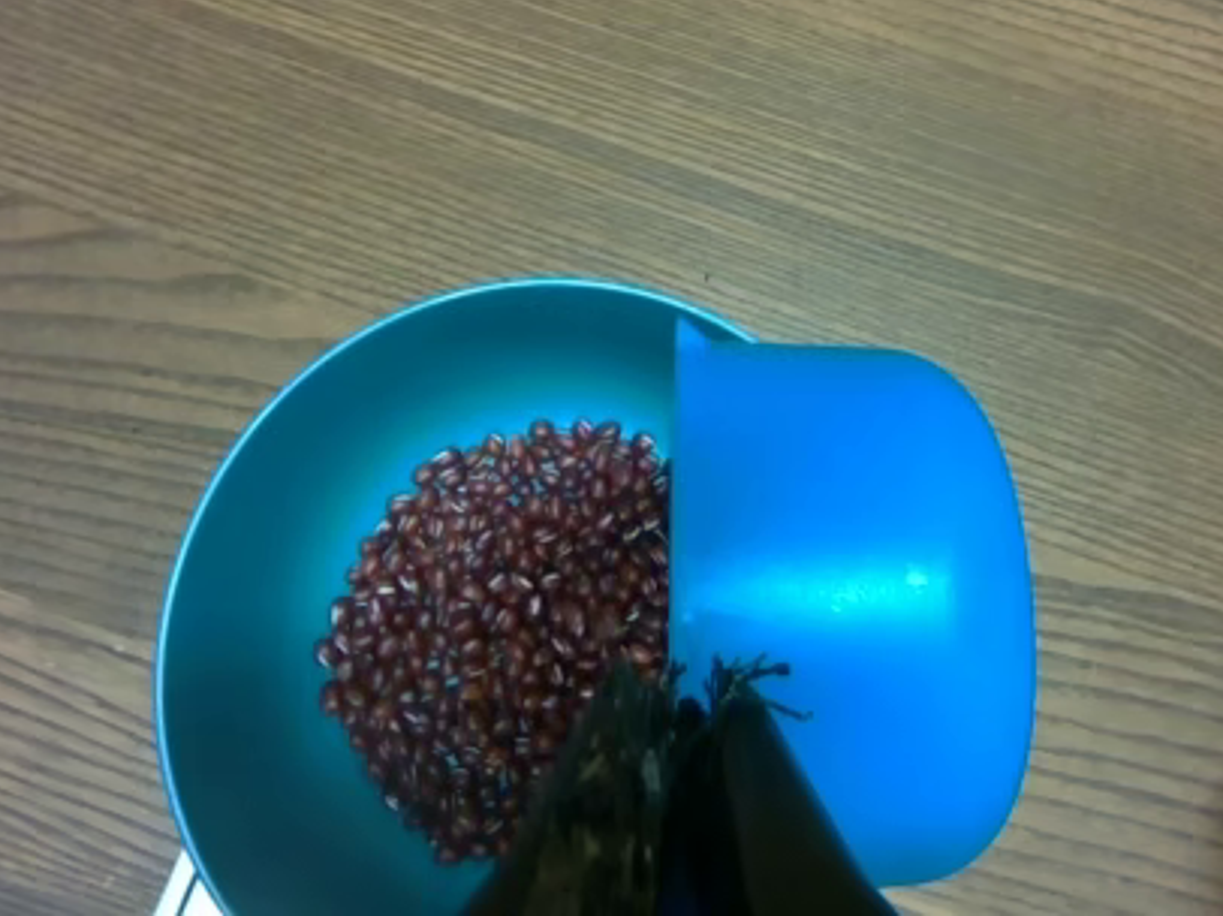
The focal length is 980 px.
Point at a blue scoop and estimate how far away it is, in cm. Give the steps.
Pixel: (847, 534)
Endpoints: (673, 604), (1031, 604)
Span in pixels = 1031 - 673 = 358 px
Real span ≈ 4.2 cm
Distance = focal length × real span / span in pixels = 980 × 4.2 / 358 = 11.5 cm
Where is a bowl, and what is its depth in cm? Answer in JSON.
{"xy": [513, 354], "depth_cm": 26.0}
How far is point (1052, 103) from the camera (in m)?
0.39
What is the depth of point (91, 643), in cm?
29.4
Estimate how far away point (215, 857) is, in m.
0.20
